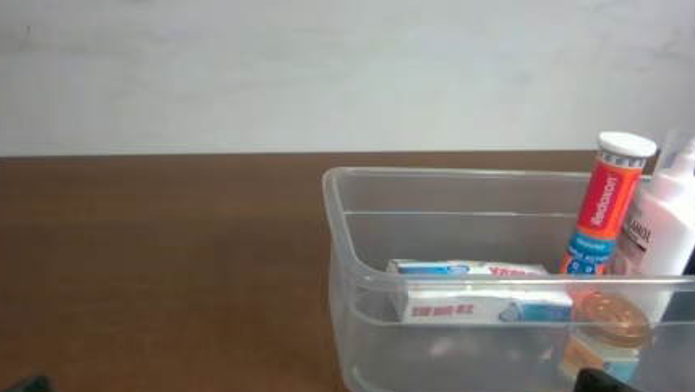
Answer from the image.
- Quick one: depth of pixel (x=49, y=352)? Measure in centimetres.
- 31.9 centimetres
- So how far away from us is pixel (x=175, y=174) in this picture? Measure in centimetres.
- 56.0 centimetres
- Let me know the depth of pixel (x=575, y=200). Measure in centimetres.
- 40.4 centimetres
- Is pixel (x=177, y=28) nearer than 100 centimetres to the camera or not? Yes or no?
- Yes
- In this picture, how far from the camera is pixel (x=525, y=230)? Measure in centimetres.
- 40.8 centimetres
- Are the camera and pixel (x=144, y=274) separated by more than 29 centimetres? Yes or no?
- Yes
